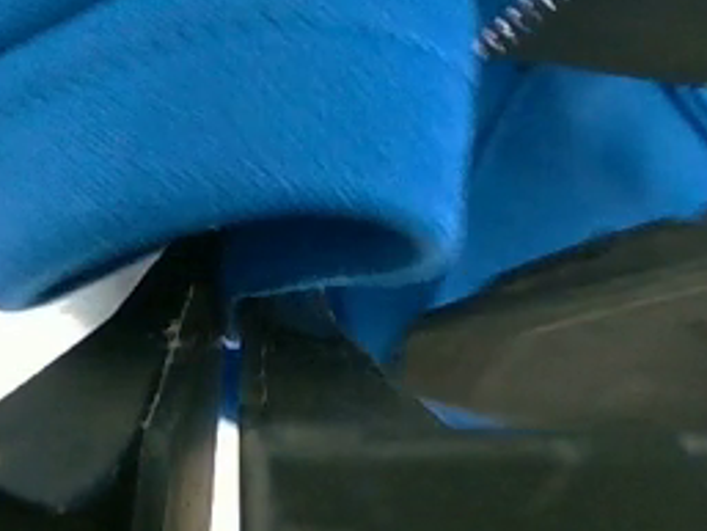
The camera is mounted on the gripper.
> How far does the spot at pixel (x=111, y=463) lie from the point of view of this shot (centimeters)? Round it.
7 centimeters.
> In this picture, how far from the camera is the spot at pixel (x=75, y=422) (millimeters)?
82 millimeters.
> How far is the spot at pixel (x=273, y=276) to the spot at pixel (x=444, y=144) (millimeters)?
25 millimeters.
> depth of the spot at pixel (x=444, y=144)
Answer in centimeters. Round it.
10 centimeters.
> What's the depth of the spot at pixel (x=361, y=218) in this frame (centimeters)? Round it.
10 centimeters.
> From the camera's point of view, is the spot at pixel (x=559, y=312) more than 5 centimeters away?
Yes.
